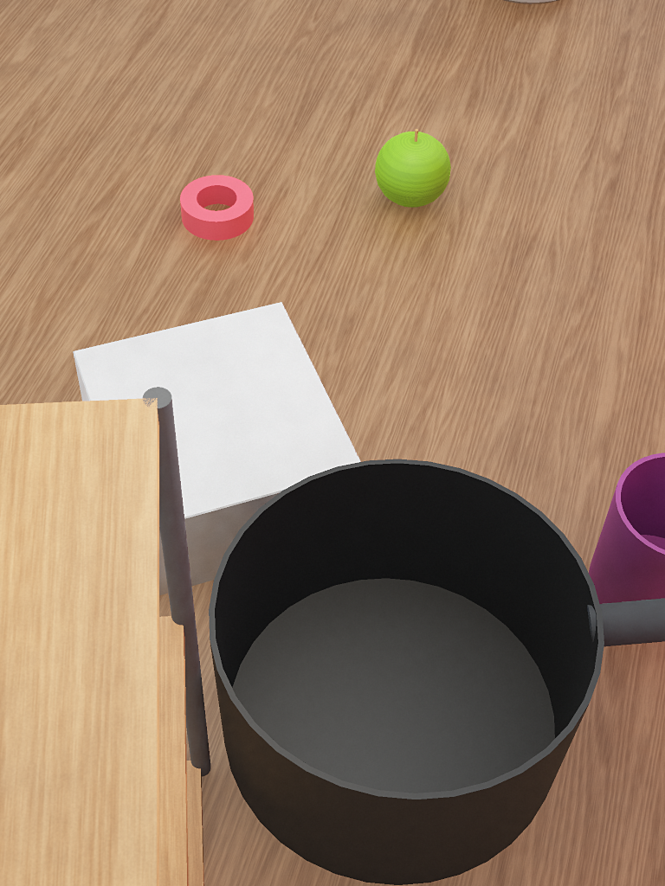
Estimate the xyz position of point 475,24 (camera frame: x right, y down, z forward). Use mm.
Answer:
(138, -403, 1187)

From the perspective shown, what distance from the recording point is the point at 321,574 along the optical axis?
750 mm

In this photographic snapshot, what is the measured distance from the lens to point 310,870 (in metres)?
0.655

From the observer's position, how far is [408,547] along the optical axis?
2.443 feet

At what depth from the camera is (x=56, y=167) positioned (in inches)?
40.50

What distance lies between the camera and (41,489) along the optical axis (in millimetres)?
424

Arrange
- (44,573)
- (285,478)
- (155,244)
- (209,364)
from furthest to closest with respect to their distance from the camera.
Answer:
(155,244) → (209,364) → (285,478) → (44,573)

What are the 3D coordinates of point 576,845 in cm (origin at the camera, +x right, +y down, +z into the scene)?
(13.2, 21.8, 66.8)

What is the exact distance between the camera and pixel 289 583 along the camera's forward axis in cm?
73.7

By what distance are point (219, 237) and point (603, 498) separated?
368 millimetres

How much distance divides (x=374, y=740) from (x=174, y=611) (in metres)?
0.195

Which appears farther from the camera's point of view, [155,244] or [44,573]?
[155,244]

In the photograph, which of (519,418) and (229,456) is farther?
(519,418)

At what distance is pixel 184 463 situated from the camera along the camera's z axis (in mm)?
738

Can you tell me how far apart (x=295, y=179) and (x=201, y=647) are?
0.450 m

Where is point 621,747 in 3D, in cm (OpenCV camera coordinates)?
(16.5, 17.5, 70.6)

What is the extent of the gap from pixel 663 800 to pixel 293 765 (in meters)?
0.237

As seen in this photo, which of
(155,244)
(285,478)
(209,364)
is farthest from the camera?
(155,244)

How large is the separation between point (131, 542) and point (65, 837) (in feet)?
0.332

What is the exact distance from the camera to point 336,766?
0.689 meters

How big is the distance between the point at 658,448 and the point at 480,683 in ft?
0.761

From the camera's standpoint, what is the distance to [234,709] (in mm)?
594
